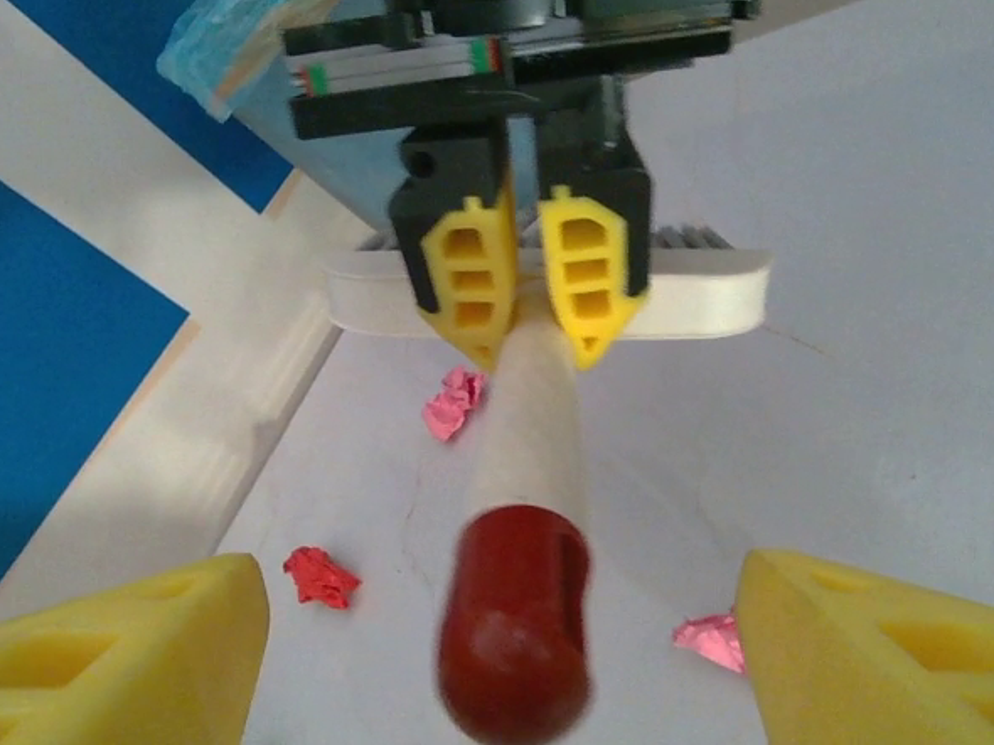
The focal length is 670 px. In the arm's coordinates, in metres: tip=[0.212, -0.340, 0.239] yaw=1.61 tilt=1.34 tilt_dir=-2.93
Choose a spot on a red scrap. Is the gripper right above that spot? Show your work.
Red scrap: at (322, 580)
Going straight down, the gripper lands at: (500, 586)
Error right in the image ≈ -0.284 m
Error up in the image ≈ 0.173 m
Image right, in the arm's axes = (cos(yaw), sin(yaw)) = (cos(1.61), sin(1.61)) = (-0.039, 0.999)
Image up, in the arm's axes = (-sin(yaw), cos(yaw)) = (-0.999, -0.039)
Move = error right × image right + error up × image up = -0.284 × (-0.039, 0.999) + 0.173 × (-0.999, -0.039) = (-0.162, -0.290) m
New position = tip + move = (0.212, -0.340) + (-0.162, -0.290) = (0.050, -0.630) m
Length of the move = √((-0.162)² + (-0.290)²) = 0.332 m
Lined up (within 0.02 m)? 0.332 ≥ 0.02, so no
